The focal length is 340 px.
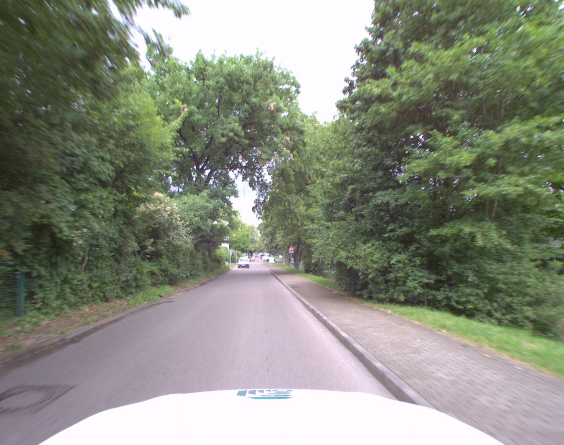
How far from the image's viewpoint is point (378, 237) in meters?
11.8

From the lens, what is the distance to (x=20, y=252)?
566 centimetres

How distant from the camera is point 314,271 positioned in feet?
111

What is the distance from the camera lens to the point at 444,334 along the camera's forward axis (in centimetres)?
638

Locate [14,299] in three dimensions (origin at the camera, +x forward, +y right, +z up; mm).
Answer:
(6647, -5573, -1573)

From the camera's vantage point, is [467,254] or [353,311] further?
[467,254]

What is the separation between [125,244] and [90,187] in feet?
8.36

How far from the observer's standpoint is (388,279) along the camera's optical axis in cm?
1202

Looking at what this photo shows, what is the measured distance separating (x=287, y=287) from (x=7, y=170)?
15.1 metres

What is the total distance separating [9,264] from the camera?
255 inches

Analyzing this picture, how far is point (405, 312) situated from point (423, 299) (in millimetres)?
2249

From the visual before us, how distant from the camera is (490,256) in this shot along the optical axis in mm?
10719

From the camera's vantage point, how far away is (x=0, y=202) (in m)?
4.97

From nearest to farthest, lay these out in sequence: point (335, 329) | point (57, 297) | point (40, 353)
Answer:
point (40, 353) < point (335, 329) < point (57, 297)

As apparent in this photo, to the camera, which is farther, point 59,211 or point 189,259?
point 189,259

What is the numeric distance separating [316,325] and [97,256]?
6.90 m

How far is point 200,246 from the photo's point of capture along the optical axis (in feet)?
78.6

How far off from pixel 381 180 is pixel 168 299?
30.6 ft

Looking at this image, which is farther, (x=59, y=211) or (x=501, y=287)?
(x=501, y=287)

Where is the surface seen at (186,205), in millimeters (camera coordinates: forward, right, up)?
(19472, -5480, 908)

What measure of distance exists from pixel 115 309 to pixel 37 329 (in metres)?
2.83

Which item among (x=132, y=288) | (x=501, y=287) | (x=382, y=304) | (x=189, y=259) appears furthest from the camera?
(x=189, y=259)

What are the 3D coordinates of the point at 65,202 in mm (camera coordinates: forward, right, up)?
(6266, -4090, 375)
